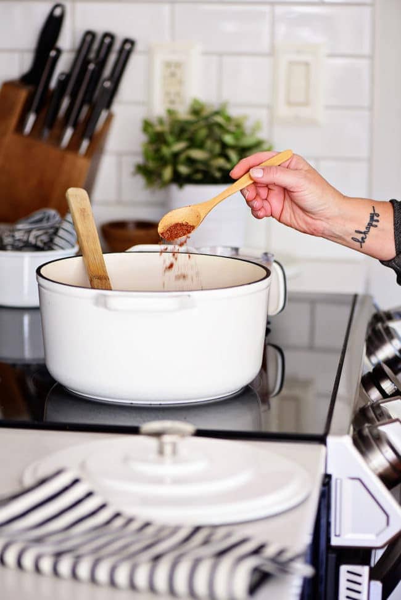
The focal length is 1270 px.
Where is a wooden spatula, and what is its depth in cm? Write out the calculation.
Location: (87, 238)
Endpoints: (74, 187), (102, 288)
Span in pixels = sqrt((102 - 74)^2 + (288 - 187)^2) = 105 px
True span: about 10.8 cm
Distance = focal length * true span / span in pixels = 1270 * 10.8 / 105 = 130.6 cm
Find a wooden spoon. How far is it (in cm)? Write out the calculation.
Location: (200, 210)
Endpoints: (160, 235), (292, 151)
Span in pixels = sqrt((292 - 160)^2 + (235 - 151)^2) = 156 px
True span: about 17.5 cm
Distance = focal length * true span / span in pixels = 1270 * 17.5 / 156 = 142.5 cm
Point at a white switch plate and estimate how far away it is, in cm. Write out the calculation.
Location: (299, 83)
Endpoints: (298, 122), (300, 44)
Span in pixels = sqrt((300 - 298)^2 + (122 - 44)^2) = 78 px
True span: about 13.2 cm
Distance = focal length * true span / span in pixels = 1270 * 13.2 / 78 = 214.9 cm
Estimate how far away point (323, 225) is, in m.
1.564
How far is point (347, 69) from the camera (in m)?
2.122
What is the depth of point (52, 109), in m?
2.125
